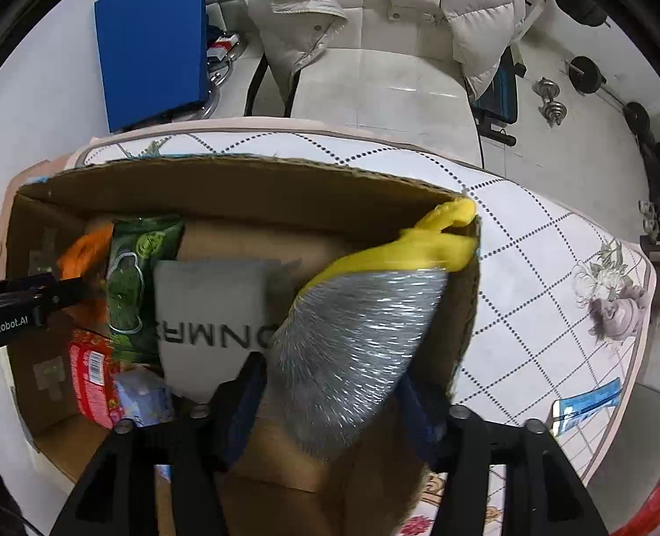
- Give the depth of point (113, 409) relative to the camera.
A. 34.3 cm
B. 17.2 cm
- B.
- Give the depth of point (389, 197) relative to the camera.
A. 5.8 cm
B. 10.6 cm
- B.
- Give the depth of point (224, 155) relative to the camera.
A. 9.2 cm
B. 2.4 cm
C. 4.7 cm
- A.
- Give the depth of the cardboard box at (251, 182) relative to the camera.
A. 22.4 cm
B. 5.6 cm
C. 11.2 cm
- C.
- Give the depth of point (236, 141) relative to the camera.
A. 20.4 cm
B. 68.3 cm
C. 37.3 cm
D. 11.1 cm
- A.
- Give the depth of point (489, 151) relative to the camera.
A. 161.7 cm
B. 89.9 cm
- B.
